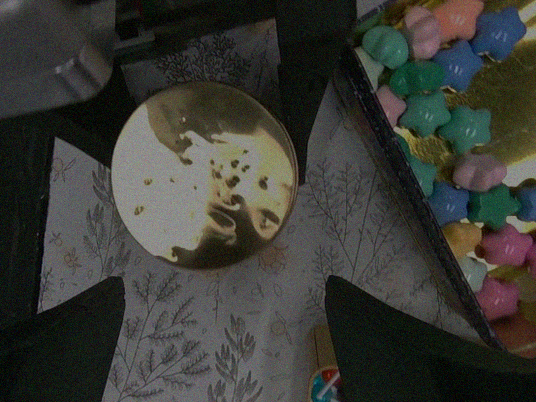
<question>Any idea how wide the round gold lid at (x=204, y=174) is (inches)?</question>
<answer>3.2 inches</answer>
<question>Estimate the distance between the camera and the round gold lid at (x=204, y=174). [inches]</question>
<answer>6.5 inches</answer>
